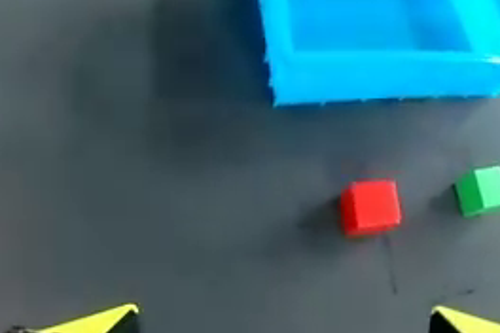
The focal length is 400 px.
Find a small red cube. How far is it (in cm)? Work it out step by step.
Location: (368, 201)
Edge pixels: (368, 183), (373, 234)
Span in the image = sqrt((373 - 368)^2 + (234 - 183)^2) = 51 px
True span: about 3.3 cm
Distance from the camera = focal length * true span / span in the image = 400 * 3.3 / 51 = 25.9 cm
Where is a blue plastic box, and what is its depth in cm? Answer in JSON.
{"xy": [385, 6], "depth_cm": 35.0}
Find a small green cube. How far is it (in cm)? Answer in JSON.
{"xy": [482, 192], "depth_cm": 27.0}
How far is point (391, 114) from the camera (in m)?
0.313
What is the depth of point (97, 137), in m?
0.273
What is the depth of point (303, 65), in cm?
24.3
